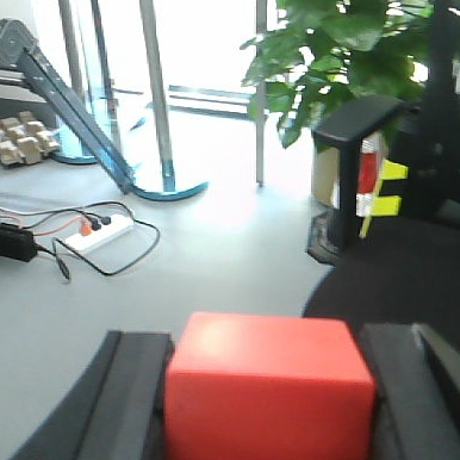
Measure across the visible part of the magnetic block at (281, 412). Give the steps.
Real size: about 3.1 cm
Edges: (165, 412), (373, 412)
Apparent size = 373 - 165 = 208 px
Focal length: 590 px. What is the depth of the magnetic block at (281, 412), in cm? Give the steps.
Distance from the camera = focal length * real size / apparent size = 590 * 3.1 / 208 = 8.8 cm
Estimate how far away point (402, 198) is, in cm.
121.4
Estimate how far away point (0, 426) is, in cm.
125.6
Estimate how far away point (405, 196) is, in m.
1.217
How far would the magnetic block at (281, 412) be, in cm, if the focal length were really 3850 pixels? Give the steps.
Distance from the camera = focal length * real size / apparent size = 3850 * 3.1 / 208 = 57.4 cm
